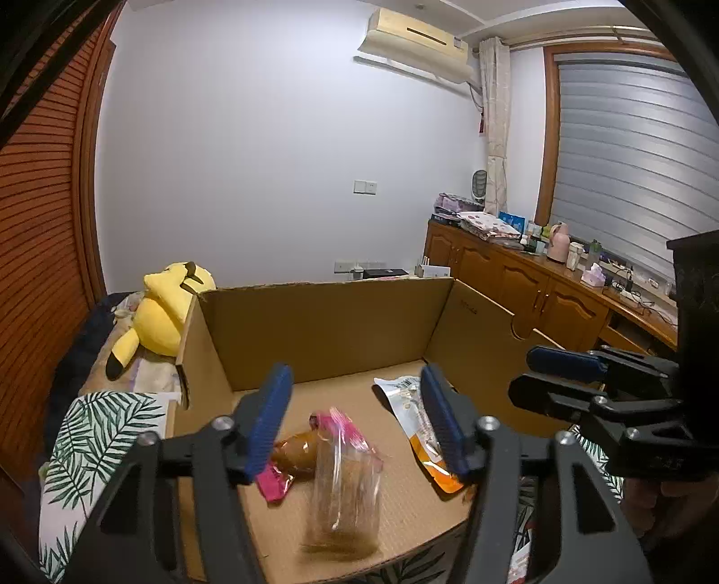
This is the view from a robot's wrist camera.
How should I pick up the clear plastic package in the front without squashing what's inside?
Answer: Grip it gently by its sides.
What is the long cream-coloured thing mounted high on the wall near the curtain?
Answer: It is a wall-mounted air conditioner.
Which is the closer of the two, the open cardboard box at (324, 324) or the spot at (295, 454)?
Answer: Pretty sure it's the spot at (295, 454).
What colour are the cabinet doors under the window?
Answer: The cabinet doors are brown.
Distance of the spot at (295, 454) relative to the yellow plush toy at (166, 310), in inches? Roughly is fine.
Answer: approx 25 inches
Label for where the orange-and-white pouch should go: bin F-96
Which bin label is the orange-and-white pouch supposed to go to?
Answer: Bin F-96
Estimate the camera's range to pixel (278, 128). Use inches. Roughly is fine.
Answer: 59 inches.
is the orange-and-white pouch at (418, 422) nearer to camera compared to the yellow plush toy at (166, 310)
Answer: Yes
